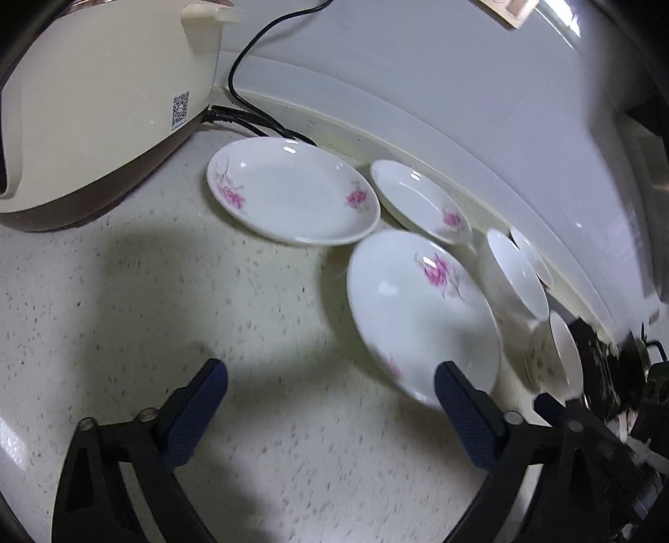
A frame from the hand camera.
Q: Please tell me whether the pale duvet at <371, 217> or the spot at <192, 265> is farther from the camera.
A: Not in frame
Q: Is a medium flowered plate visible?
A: Yes
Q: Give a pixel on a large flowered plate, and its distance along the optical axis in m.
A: <422, 317>, 0.21 metres
